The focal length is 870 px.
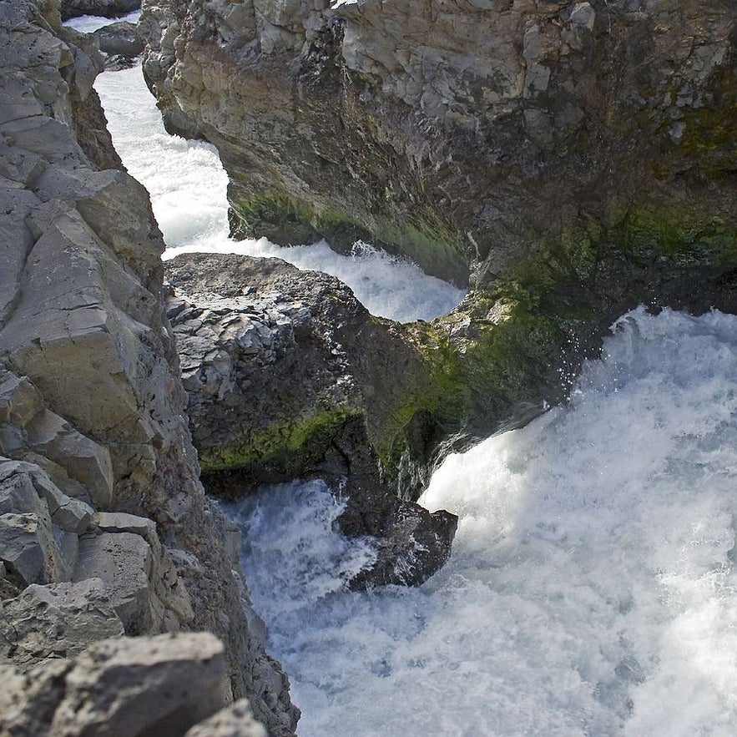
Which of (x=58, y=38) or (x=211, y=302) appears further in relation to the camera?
(x=211, y=302)

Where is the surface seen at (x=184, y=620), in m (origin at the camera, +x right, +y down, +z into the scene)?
(-1.06, 1.45, 5.02)

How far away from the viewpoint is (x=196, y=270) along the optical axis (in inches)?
420

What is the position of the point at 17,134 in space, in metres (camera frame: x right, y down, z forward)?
(-2.54, -1.69, 6.32)

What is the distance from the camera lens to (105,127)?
784 centimetres

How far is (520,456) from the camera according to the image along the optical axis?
1106 cm

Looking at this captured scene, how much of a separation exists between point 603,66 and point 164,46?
28.7 ft

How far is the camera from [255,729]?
210cm

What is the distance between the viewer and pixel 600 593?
883cm

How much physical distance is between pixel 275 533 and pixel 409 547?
1.43m

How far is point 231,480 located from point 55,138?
4.24 meters

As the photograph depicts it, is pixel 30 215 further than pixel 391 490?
No

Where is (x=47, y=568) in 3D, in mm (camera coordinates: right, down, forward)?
(-1561, 976, 4258)

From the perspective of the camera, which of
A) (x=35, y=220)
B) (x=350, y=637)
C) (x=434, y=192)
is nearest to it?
(x=35, y=220)

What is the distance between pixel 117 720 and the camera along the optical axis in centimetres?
223

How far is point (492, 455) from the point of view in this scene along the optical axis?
1120cm

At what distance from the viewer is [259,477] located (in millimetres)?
9469

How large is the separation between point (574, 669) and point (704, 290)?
6418mm

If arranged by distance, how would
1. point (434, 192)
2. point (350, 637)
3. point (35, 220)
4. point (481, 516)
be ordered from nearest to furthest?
point (35, 220) → point (350, 637) → point (481, 516) → point (434, 192)

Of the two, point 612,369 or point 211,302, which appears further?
point 612,369

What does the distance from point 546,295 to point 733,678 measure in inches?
219

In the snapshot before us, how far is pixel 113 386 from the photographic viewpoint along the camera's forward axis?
5340 millimetres

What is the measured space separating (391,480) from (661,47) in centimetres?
649
